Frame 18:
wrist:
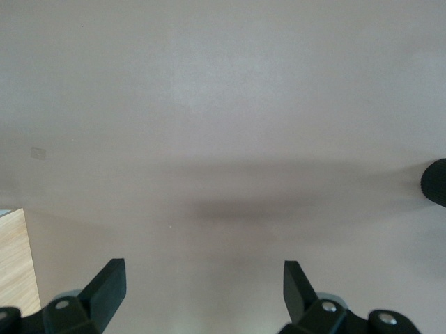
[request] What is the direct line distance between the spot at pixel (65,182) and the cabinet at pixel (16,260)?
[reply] 191 mm
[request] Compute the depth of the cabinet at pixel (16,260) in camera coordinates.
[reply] 550 mm
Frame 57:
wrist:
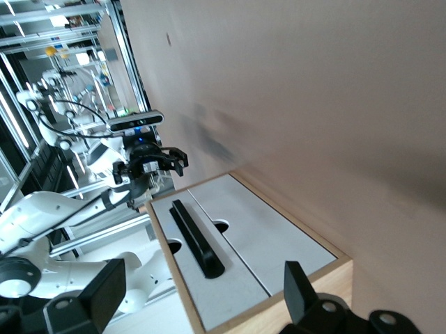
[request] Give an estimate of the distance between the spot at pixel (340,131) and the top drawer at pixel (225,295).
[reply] 221 mm
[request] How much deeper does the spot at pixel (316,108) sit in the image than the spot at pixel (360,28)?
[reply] 80 mm
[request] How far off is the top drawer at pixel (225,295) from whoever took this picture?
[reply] 307 mm
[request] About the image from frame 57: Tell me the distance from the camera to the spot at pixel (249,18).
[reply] 360 mm
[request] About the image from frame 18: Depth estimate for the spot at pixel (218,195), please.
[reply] 549 mm
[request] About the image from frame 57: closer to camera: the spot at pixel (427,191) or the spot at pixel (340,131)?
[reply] the spot at pixel (427,191)
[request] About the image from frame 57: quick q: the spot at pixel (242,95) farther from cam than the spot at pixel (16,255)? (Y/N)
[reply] N
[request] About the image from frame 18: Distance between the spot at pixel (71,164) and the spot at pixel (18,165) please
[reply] 110 mm
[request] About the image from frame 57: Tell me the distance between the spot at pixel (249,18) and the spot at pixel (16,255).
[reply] 801 mm
